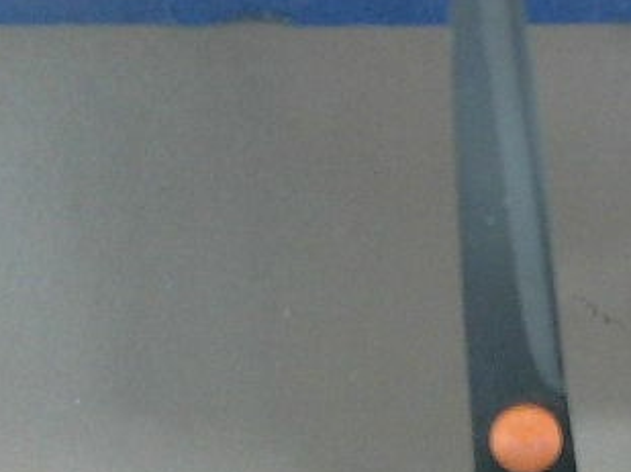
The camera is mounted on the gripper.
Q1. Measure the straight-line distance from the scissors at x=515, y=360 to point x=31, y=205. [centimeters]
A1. ~13.8 centimeters

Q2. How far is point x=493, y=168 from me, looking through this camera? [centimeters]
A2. ~13.9 centimeters

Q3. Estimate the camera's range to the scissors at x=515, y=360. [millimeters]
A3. ~136 millimeters

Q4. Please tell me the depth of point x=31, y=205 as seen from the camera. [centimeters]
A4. ~23.4 centimeters

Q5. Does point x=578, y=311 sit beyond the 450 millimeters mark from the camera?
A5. no

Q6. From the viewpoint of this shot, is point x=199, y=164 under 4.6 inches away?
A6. no

